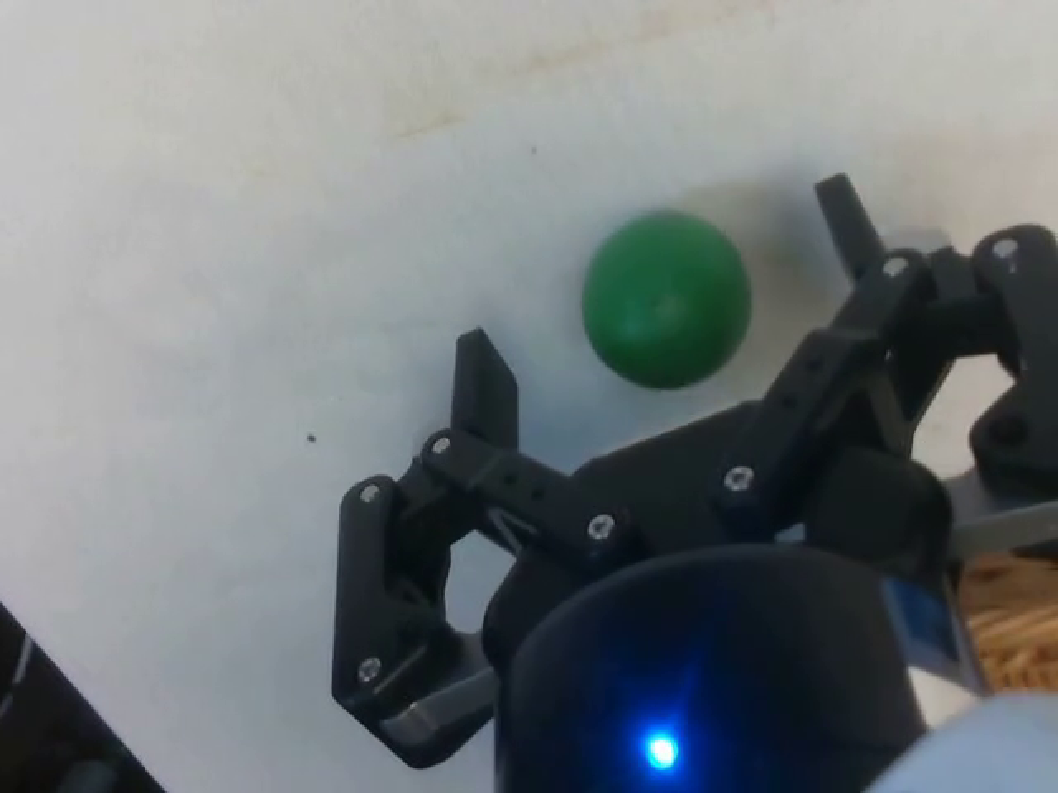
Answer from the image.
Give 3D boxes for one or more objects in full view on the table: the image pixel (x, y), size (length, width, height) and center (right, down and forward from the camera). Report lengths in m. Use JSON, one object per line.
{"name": "green ball", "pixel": [667, 298], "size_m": [0.039, 0.035, 0.039], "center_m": [0.034, -0.028, 0.248]}

